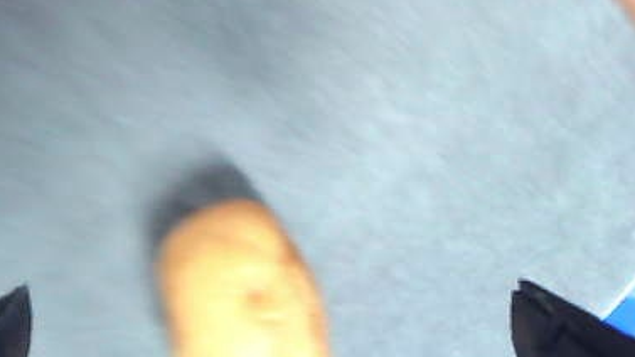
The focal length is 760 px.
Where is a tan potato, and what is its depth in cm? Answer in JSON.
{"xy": [240, 293], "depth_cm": 27.1}
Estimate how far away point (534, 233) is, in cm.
33.3
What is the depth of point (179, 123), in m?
0.315
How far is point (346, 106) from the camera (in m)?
0.324
